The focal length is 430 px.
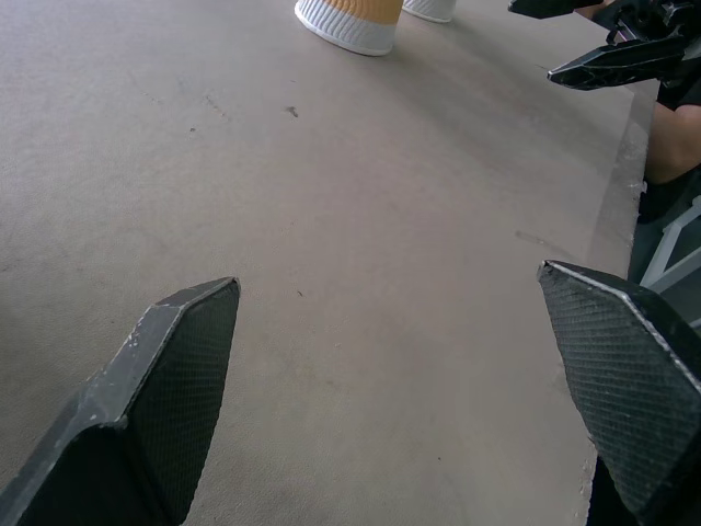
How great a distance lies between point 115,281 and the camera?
0.125 m

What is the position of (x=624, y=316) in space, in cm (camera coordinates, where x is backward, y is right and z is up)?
(-7.2, 4.6, -0.9)

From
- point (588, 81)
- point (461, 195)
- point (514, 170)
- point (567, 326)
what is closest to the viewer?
point (567, 326)

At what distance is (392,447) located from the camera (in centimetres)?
12.1

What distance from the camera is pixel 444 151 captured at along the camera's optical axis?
0.238 metres

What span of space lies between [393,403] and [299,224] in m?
0.075

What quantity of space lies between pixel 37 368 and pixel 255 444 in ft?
0.183

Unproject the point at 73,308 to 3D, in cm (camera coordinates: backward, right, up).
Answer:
(-11.6, -7.5, -1.2)

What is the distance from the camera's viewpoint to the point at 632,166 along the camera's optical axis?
1.022 ft

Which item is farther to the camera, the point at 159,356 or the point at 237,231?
the point at 237,231

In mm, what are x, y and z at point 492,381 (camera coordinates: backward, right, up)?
(-148, 49, -40)

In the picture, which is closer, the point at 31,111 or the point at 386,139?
the point at 31,111

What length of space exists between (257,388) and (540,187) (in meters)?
0.205

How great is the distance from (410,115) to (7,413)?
0.227 m

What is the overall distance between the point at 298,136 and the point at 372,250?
0.231 feet

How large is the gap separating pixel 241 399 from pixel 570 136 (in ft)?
0.978

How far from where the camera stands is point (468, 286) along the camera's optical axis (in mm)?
175

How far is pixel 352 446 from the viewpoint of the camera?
0.386ft

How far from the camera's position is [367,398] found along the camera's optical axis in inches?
5.05

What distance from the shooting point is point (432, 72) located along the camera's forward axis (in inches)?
11.82

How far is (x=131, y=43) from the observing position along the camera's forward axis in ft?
0.667

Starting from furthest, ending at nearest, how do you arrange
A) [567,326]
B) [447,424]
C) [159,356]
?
[447,424]
[567,326]
[159,356]

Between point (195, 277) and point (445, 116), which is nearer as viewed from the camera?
point (195, 277)
